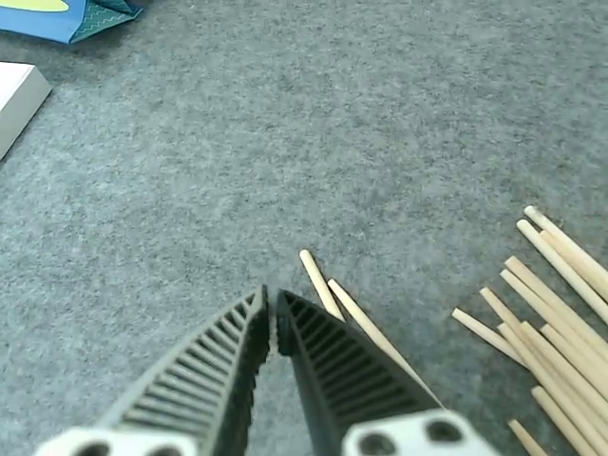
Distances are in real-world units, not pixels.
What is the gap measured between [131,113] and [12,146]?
3.38 inches

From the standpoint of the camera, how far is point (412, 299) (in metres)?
0.211

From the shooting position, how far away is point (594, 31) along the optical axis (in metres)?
0.288

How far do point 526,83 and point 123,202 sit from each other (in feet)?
0.860

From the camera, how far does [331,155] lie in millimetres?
262

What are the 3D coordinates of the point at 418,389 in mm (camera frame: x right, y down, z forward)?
(23, 32, 86)

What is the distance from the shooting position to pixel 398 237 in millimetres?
229

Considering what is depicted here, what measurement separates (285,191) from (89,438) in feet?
0.629

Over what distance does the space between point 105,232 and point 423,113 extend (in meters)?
0.206

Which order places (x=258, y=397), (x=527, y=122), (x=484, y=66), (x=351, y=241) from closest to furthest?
(x=258, y=397)
(x=351, y=241)
(x=527, y=122)
(x=484, y=66)

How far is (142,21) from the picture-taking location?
0.359 m

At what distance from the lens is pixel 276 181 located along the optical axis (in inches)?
10.14

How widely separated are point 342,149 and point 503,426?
0.166m

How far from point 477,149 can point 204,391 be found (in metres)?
0.219

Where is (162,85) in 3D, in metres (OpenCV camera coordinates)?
(-0.102, -0.104, 0.315)

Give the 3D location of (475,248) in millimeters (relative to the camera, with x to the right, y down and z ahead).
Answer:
(89, 10, 220)

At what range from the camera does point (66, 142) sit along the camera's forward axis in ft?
0.974

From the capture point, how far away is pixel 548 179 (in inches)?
9.27

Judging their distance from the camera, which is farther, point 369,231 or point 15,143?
point 15,143

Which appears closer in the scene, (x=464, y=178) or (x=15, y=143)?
(x=464, y=178)

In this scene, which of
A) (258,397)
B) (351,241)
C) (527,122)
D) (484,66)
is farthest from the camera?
(484,66)

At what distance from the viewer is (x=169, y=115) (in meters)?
0.298

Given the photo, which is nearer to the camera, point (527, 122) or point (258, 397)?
point (258, 397)
